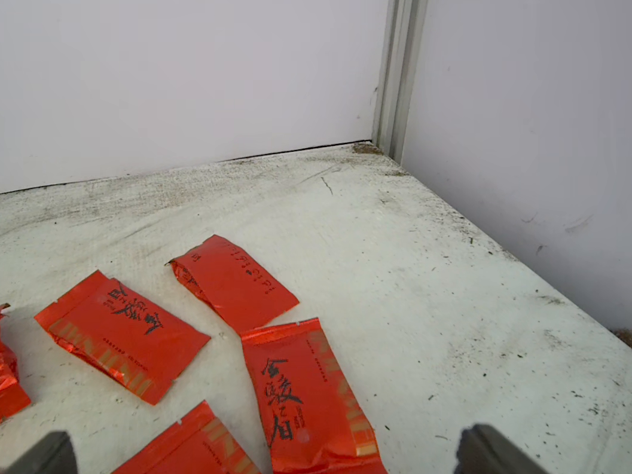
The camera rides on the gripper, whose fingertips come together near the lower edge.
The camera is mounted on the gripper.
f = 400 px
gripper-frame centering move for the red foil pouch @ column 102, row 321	4.3 inches to the left, then 3.4 inches down
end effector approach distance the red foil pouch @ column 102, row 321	5.8 inches
